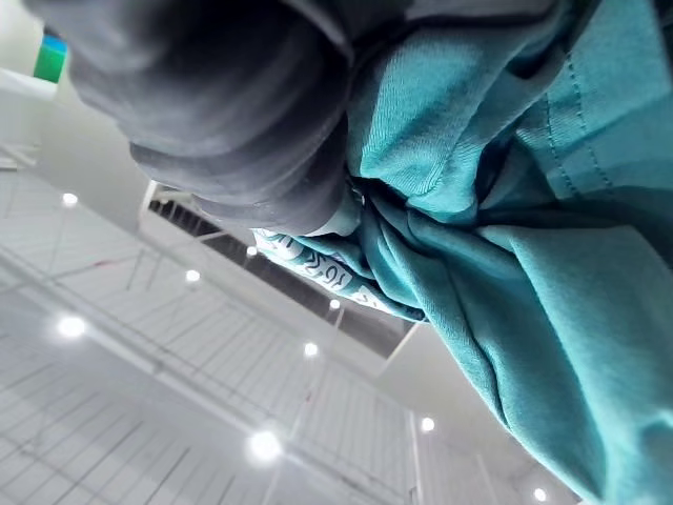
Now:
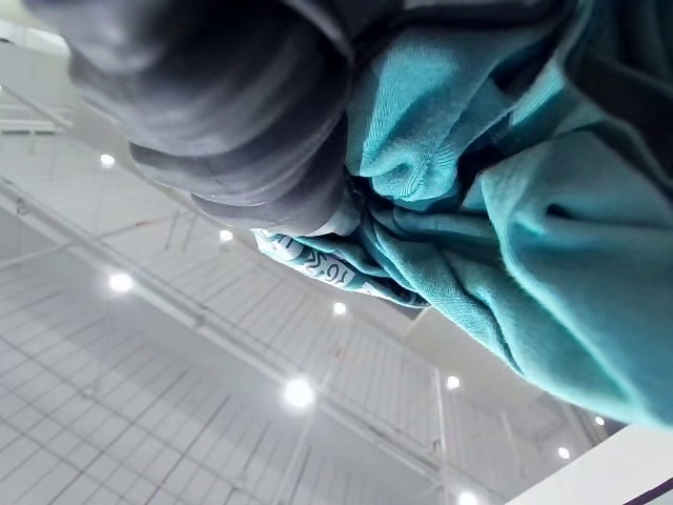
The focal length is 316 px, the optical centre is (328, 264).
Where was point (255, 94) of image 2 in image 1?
on the gripper
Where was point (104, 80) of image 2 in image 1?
on the gripper
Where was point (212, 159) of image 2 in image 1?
on the gripper
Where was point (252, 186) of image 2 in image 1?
on the gripper
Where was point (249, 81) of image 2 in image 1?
on the gripper
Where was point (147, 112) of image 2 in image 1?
on the gripper
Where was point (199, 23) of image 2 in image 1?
on the gripper
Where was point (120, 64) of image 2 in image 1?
on the gripper
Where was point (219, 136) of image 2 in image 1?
on the gripper
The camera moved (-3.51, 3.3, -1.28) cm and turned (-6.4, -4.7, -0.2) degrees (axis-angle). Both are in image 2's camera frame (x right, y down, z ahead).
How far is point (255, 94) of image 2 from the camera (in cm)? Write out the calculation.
Match in image 1: it moves with the camera, so can't triangulate
Depth ≈ 4.4 cm
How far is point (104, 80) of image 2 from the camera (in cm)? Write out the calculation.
Match in image 1: it moves with the camera, so can't triangulate
Depth ≈ 4.2 cm
